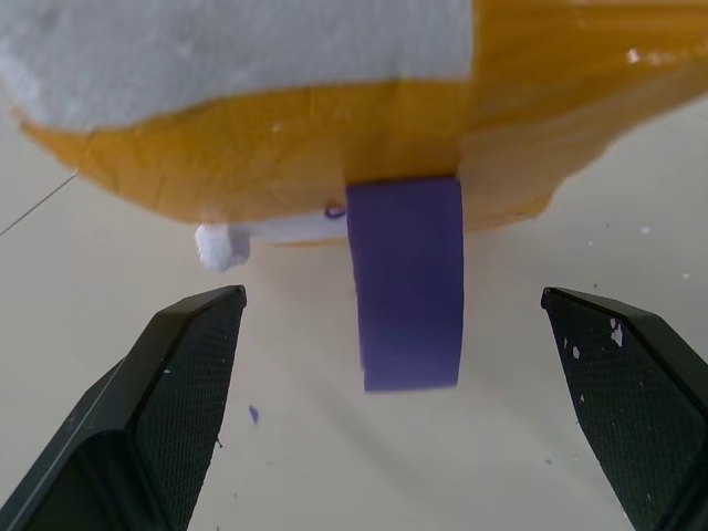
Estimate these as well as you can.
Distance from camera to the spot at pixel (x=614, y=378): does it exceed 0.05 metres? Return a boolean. true
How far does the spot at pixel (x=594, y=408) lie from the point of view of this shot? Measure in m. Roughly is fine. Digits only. 0.08
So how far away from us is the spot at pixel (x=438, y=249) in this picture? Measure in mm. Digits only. 87
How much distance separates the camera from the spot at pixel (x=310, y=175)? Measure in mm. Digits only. 85
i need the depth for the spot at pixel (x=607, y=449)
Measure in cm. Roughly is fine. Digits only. 8
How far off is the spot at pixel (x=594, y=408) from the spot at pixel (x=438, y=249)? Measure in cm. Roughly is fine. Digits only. 4
